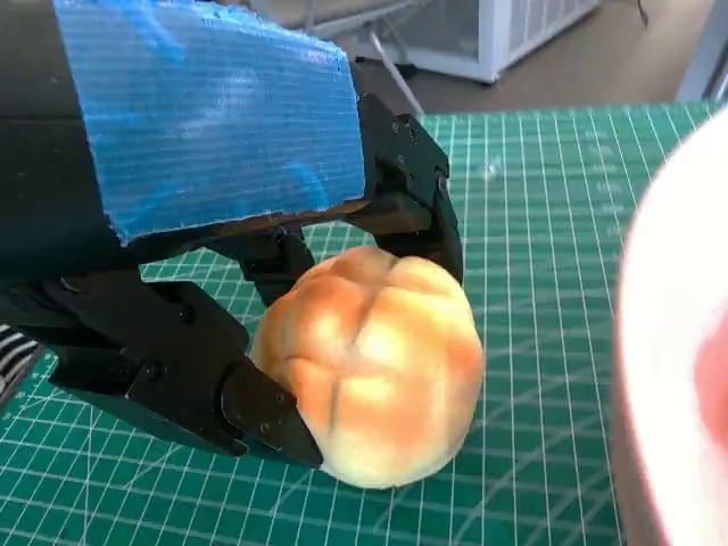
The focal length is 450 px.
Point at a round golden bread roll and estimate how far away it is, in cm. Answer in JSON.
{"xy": [372, 340], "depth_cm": 11.4}
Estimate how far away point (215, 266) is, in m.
0.225
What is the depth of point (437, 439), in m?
0.117
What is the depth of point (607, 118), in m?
0.243
